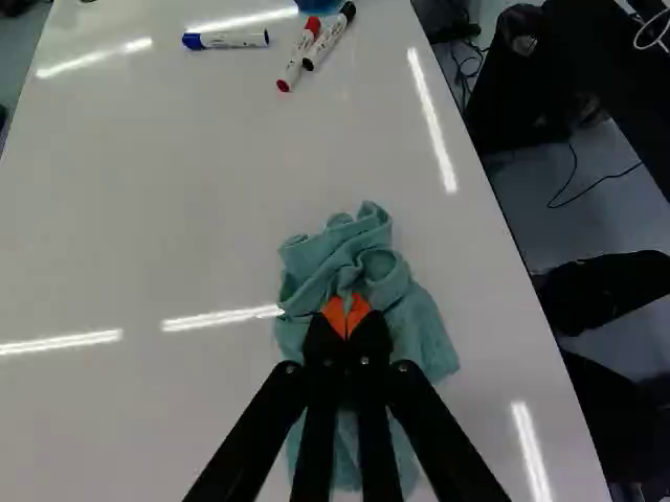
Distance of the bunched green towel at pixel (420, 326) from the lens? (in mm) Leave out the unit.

197

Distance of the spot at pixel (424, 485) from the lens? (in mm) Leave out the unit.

189

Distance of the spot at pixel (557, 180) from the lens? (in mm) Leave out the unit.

1112

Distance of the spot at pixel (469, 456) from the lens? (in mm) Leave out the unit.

85

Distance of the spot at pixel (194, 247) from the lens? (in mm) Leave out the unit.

253

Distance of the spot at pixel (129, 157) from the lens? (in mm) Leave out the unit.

289

